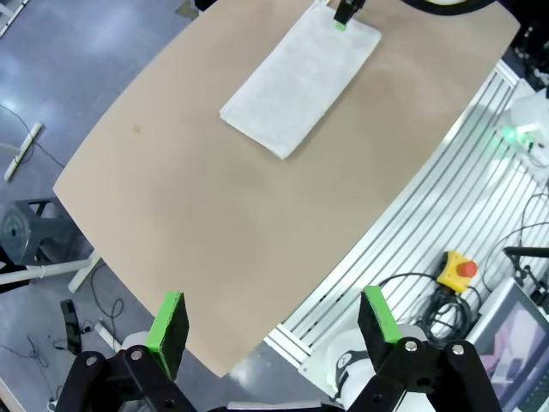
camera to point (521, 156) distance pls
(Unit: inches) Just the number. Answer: 26.4
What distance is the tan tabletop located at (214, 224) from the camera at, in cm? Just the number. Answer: 59.4
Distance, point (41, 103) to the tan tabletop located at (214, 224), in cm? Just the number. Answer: 198.2
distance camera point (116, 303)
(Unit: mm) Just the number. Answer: 1536
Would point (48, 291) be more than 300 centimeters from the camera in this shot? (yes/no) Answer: no
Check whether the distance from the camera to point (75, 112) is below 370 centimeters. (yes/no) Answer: yes
